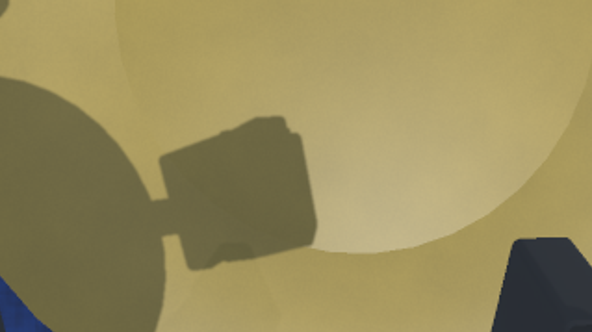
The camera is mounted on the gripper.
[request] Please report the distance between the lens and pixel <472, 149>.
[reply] 202 mm
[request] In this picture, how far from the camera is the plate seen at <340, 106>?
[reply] 194 mm
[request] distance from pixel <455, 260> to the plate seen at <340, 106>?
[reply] 60 mm
